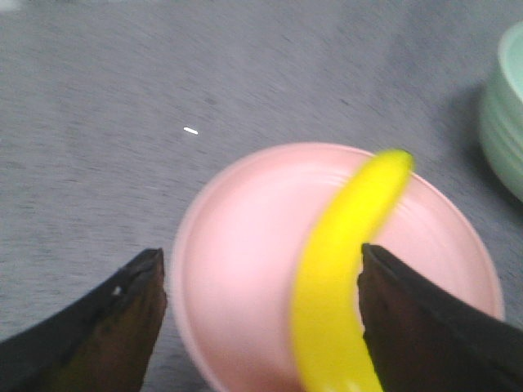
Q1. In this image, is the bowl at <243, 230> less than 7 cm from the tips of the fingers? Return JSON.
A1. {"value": false}

